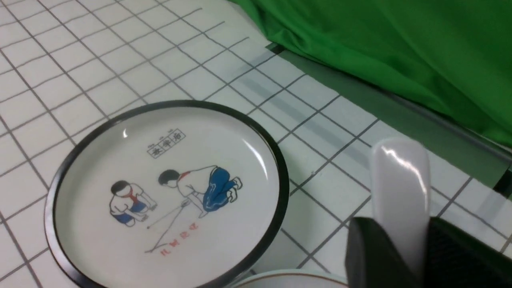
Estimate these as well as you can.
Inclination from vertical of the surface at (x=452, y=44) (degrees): 13
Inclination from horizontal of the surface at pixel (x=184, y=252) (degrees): 4
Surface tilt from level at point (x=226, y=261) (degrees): 28
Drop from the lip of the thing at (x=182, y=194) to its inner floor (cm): 1.7
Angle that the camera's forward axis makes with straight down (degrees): 39
